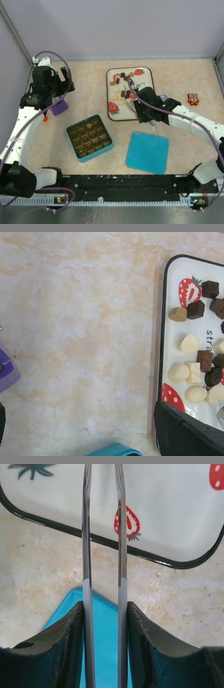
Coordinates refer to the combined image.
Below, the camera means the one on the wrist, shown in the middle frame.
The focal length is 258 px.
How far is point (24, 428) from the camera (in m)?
0.365
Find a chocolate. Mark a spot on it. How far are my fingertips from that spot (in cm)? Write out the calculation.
Where the fingertips would meet: at (79, 408), depth ≈ 14.9 cm
Chocolate: at (204, 360), depth ≈ 43.0 cm
Forward = object depth - fingertip depth = 43.0 - 14.9 = 28.1 cm
Right of the fingertips ≈ 21.0 cm
Down from the fingertips ≈ -4.3 cm
Distance = sqrt(forward^2 + right^2 + down^2) = sqrt(28.1^2 + 21.0^2 + (-4.3)^2) = 35.3 cm
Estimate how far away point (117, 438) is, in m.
0.396
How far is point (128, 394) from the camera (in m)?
0.408
